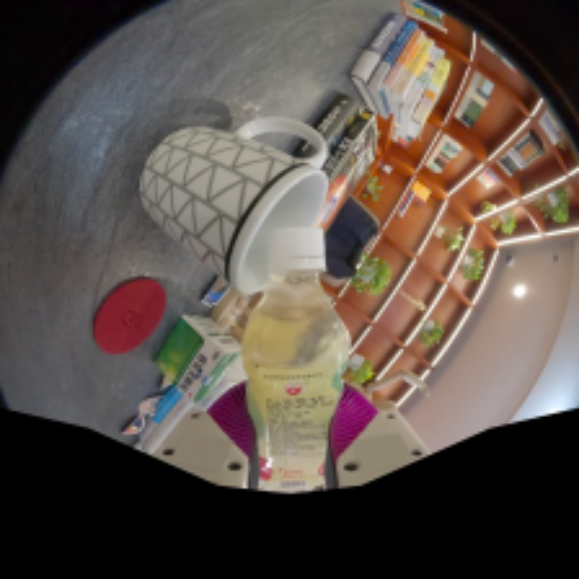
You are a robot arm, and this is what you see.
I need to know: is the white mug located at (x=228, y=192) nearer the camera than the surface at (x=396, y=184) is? yes
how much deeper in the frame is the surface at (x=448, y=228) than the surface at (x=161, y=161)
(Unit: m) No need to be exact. How much farther the surface at (x=448, y=228) is than the surface at (x=161, y=161) from the camera: 1.9 m.
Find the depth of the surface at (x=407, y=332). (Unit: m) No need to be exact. From the lens, the surface at (x=407, y=332) is about 2.2 m away.
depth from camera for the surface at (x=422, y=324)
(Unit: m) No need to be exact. In camera coordinates, the surface at (x=422, y=324) has a depth of 2.0 m.
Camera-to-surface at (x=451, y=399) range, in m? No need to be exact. In this image, the depth of the surface at (x=451, y=399) is roughly 1.9 m.
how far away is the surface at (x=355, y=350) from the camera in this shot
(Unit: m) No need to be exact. From the viewpoint of this photo, the surface at (x=355, y=350) is 2.4 m away.
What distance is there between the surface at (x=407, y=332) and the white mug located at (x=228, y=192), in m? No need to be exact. Straight-line distance, the surface at (x=407, y=332) to the white mug located at (x=228, y=192): 2.5 m.
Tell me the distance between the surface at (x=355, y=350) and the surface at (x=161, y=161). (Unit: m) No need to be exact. The actual distance between the surface at (x=355, y=350) and the surface at (x=161, y=161) is close to 2.5 m.
